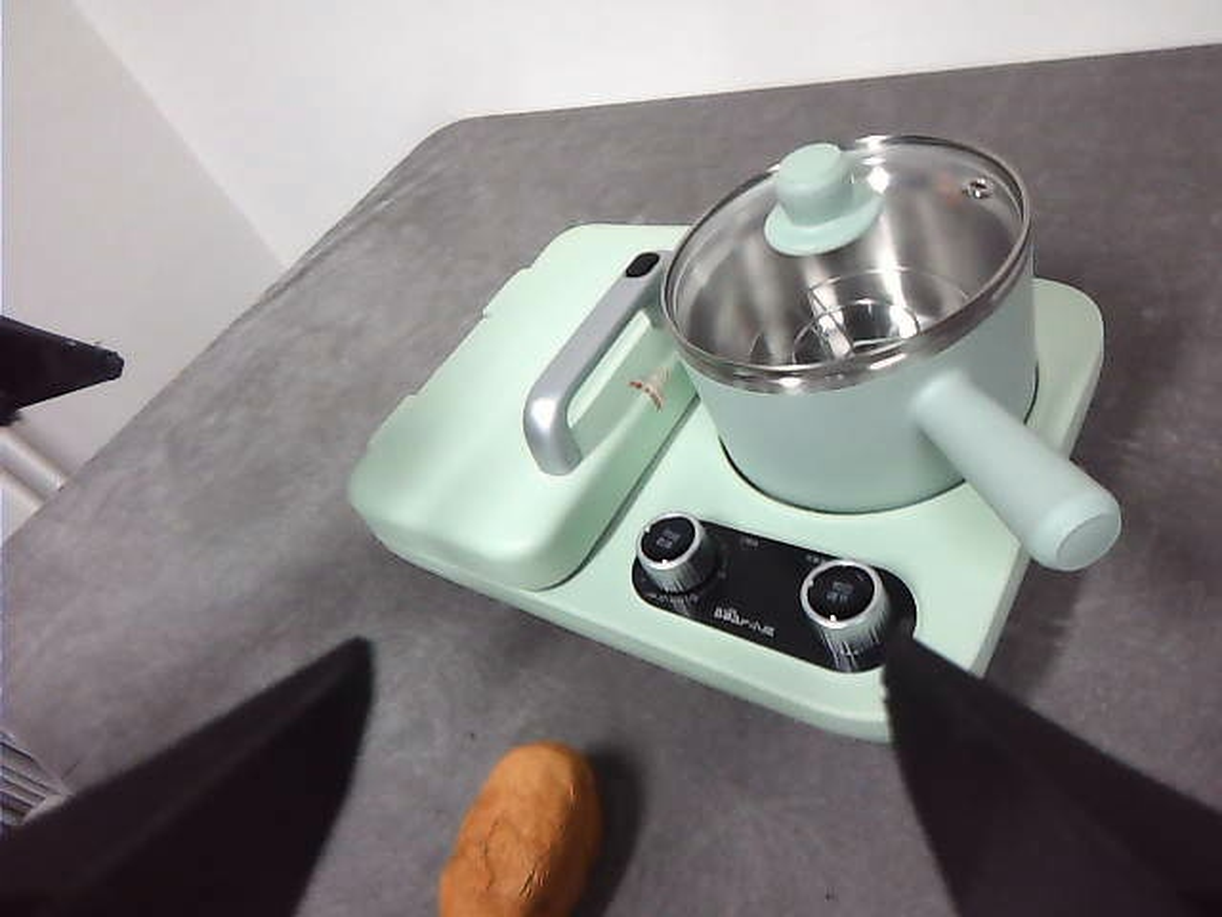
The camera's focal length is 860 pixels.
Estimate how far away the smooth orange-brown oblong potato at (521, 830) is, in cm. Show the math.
Physical span ≈ 6.0 cm
Opposite edges: (461, 830), (600, 830)
Span in pixels = 600 - 461 = 139 px
Depth = focal length * physical span / span in pixels = 860 * 6.0 / 139 = 37.1 cm
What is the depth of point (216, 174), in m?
1.46
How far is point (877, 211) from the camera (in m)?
0.35
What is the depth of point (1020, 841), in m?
0.09
